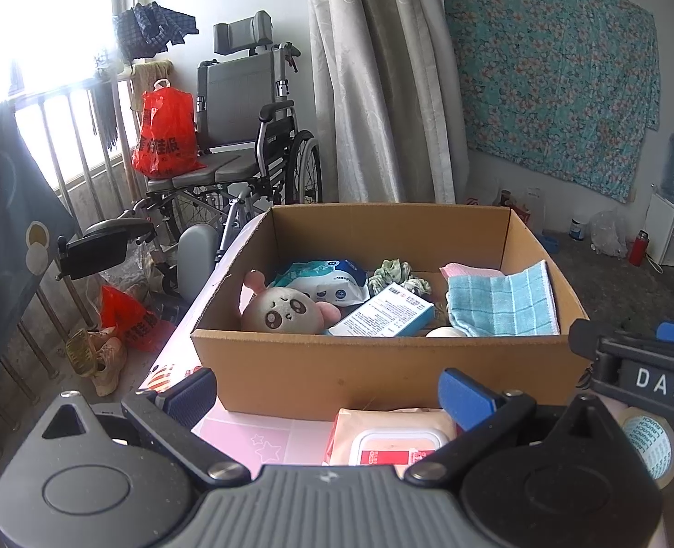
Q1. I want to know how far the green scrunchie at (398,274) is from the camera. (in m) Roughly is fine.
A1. about 0.49 m

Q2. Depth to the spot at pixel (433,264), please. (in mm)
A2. about 527 mm

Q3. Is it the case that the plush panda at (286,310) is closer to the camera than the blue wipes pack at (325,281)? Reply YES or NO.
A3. YES

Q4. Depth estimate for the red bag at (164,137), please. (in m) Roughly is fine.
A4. about 1.05 m

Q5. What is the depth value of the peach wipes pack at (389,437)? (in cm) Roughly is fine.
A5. about 26 cm

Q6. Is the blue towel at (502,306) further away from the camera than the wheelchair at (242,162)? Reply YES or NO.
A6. NO

